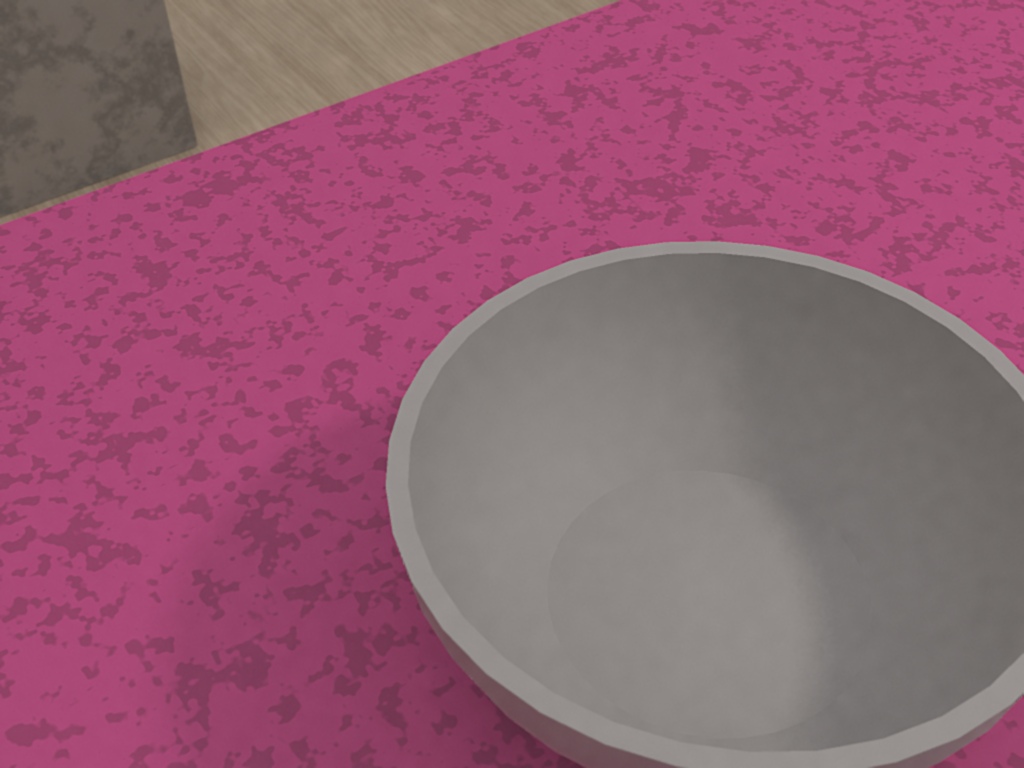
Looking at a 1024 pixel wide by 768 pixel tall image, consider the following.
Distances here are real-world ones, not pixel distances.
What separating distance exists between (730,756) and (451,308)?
5.02 inches

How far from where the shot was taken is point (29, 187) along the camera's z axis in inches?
64.26

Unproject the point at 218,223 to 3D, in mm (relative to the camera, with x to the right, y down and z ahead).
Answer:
(-63, -35, 268)

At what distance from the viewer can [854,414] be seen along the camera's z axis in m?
0.204

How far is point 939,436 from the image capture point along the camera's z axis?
19.3 cm

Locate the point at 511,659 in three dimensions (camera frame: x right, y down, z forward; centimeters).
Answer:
(0.0, 3.9, 17.5)

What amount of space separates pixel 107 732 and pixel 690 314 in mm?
112

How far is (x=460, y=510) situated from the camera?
0.616 feet

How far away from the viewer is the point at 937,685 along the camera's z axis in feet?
0.557

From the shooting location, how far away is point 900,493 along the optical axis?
0.197 meters

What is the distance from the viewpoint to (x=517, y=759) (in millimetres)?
178

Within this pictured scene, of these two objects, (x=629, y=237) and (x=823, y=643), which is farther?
(x=629, y=237)

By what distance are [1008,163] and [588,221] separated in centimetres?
9.7

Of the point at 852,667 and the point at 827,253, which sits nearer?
the point at 852,667

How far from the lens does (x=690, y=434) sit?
0.212 metres

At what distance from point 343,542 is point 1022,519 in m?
0.105

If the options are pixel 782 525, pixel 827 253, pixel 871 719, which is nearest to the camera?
pixel 871 719
